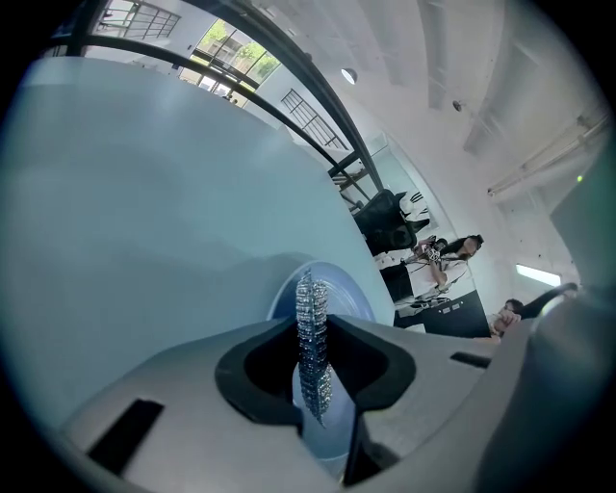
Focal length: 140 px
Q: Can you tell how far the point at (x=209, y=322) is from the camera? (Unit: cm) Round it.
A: 10 cm
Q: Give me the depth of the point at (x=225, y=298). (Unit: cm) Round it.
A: 12 cm
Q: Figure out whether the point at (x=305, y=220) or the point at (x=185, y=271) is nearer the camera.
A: the point at (x=185, y=271)
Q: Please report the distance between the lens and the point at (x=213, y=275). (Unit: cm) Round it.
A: 12 cm
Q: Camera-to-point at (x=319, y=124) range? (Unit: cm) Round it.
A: 426 cm
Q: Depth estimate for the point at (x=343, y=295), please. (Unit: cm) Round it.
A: 22 cm
